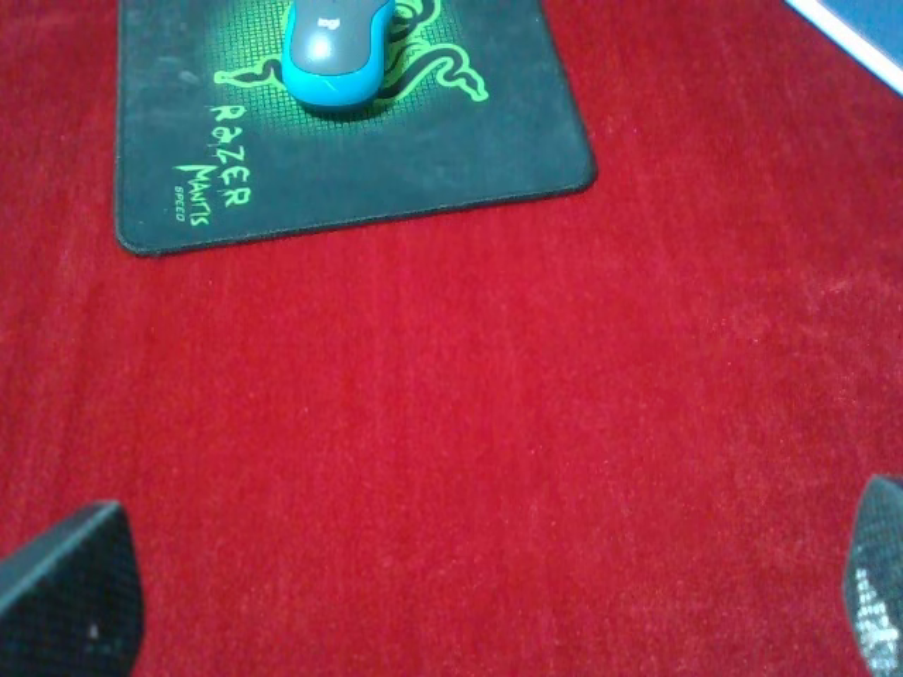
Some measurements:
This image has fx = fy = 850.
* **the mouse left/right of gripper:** left
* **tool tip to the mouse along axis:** 37.5 cm
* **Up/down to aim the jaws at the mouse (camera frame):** up
